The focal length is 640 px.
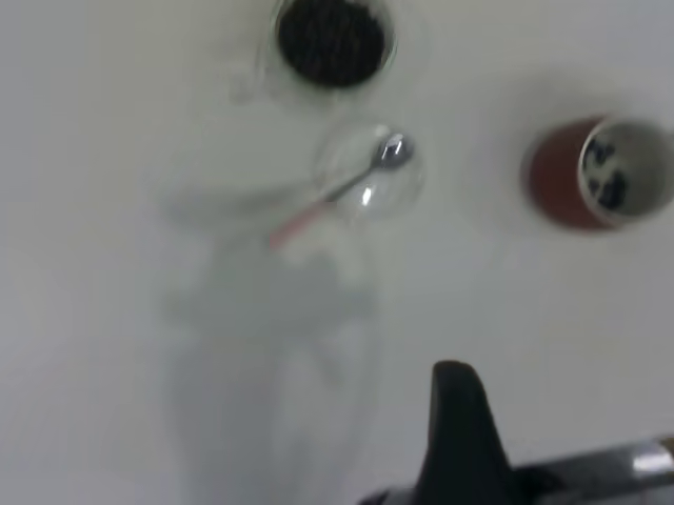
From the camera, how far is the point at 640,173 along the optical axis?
49.2 centimetres

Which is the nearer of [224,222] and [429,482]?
[429,482]

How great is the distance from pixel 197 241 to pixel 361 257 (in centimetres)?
13.3

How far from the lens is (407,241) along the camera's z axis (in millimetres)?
534

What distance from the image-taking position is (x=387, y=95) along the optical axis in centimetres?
52.8

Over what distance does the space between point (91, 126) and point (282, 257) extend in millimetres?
179

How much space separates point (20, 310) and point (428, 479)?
0.50 metres

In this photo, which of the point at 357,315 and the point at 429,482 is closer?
the point at 429,482

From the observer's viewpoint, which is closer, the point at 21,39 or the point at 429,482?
the point at 429,482

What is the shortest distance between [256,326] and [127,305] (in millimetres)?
102

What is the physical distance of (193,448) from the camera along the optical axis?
524 millimetres

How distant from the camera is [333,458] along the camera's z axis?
53.7 cm

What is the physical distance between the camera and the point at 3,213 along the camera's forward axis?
0.50 meters

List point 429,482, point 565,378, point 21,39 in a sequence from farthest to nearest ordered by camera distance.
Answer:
1. point 565,378
2. point 21,39
3. point 429,482

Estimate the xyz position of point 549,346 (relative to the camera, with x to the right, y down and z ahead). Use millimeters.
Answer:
(174, 74, 550)

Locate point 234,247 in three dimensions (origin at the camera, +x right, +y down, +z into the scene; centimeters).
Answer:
(-8.9, -1.0, 52.1)

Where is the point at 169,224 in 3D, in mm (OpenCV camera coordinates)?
(-139, -28, 515)

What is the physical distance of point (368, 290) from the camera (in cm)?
53.3

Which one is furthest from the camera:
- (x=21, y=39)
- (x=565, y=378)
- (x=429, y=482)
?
(x=565, y=378)

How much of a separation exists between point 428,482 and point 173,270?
458mm

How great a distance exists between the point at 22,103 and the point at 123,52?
8.6 cm

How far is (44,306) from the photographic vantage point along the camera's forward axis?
50.8 cm

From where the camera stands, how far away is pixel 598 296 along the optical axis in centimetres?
55.1
